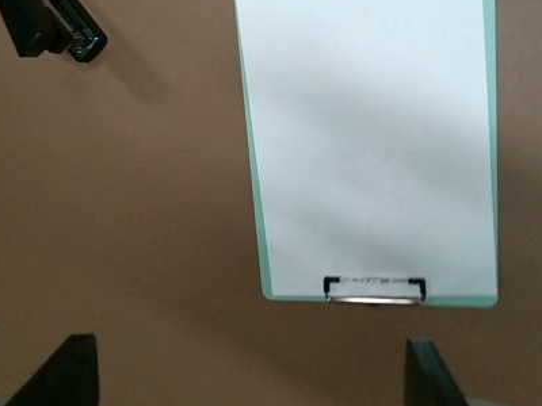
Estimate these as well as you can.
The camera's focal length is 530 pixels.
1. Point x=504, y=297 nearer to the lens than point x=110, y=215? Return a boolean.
True
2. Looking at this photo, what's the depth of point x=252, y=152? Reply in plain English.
It's roughly 50.0 centimeters from the lens.
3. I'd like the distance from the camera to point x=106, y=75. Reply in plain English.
52.3 centimeters, roughly.
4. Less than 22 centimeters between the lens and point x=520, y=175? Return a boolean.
False
